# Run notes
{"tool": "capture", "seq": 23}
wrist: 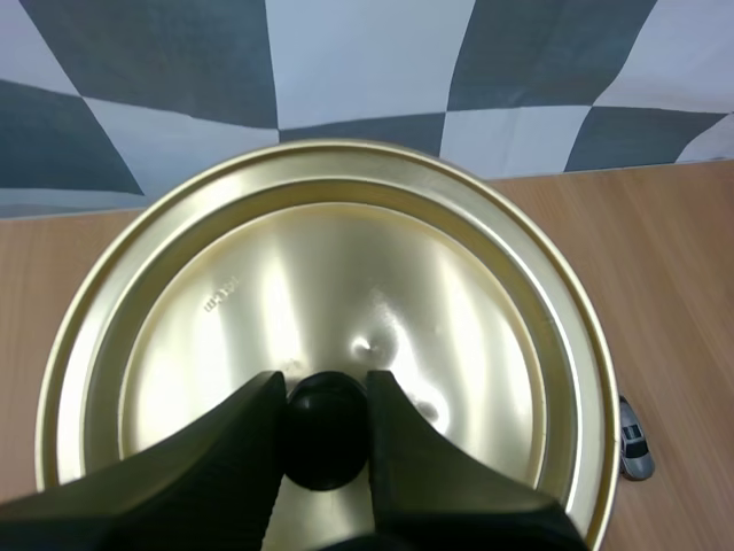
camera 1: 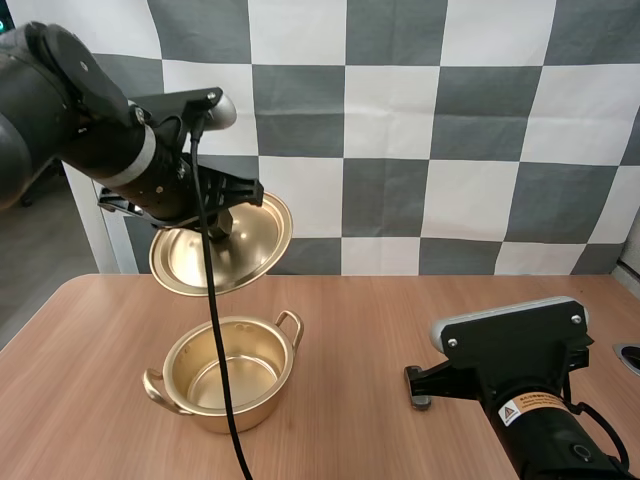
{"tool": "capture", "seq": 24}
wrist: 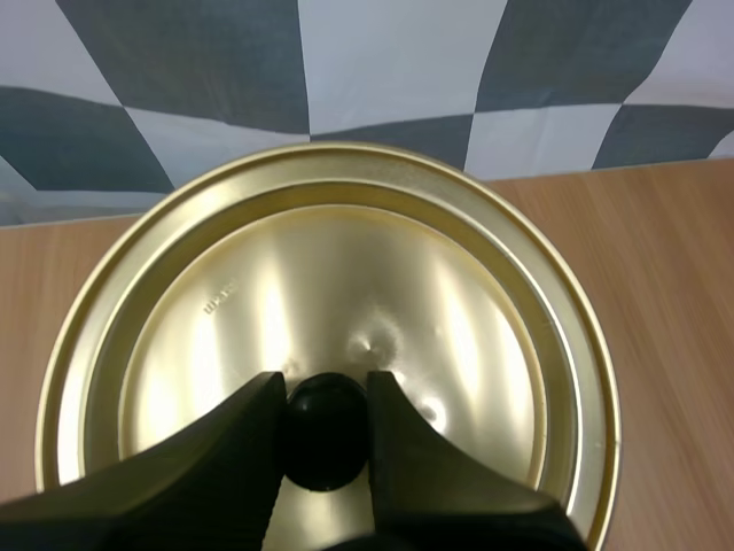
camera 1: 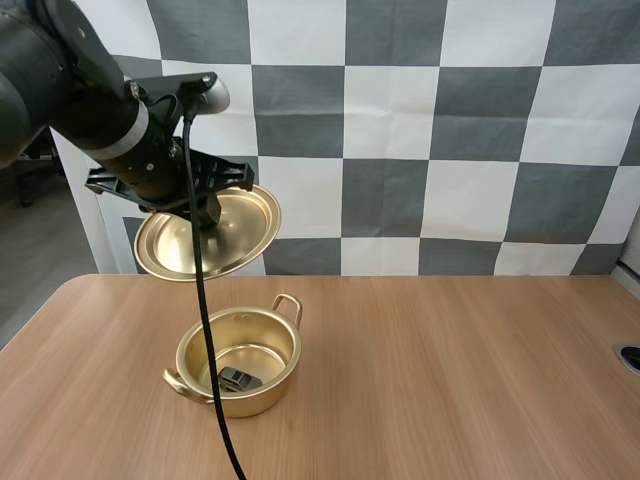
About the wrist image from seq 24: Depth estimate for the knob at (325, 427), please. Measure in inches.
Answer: 4.6
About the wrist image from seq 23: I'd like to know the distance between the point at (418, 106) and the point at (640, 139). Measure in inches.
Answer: 10.5
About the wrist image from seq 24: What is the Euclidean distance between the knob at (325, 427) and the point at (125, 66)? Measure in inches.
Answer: 12.9
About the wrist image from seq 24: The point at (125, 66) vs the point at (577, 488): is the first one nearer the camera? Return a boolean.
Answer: false
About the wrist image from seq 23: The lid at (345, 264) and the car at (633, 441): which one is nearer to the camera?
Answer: lid
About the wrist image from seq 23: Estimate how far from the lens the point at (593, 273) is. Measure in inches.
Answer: 17.8
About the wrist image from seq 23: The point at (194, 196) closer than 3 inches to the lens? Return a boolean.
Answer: false
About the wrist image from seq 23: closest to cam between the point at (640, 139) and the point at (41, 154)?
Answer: point at (41, 154)
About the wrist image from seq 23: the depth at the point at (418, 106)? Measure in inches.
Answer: 15.9
